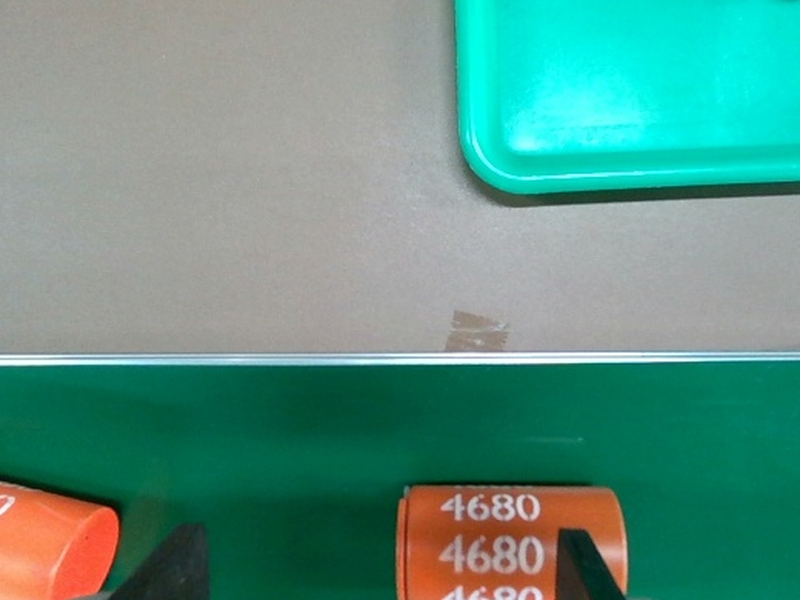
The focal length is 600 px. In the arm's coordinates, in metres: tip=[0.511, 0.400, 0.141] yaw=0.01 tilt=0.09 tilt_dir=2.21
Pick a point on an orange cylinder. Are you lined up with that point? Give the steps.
Orange cylinder: pixel (17, 551)
Spot straight below the gripper: (408, 466)
Offset right in the picture ≈ -0.138 m
Offset up in the picture ≈ -0.021 m
Picture right, in the arm's axes = (cos(yaw), sin(yaw)) = (cos(0.01), sin(0.01)) = (1.000, 0.010)
Picture up, in the arm's axes = (-sin(yaw), cos(yaw)) = (-0.010, 1.000)
Move = offset right × picture right + offset up × picture up = -0.138 × (1.000, 0.010) + (-0.021) × (-0.010, 1.000) = (-0.138, -0.022) m
Goal = tip + move = (0.511, 0.400) + (-0.138, -0.022) = (0.373, 0.378) m
Distance to move = √((-0.138)² + (-0.022)²) = 0.140 m
Lined up (within 0.02 m)? 0.140 ≥ 0.02, so no
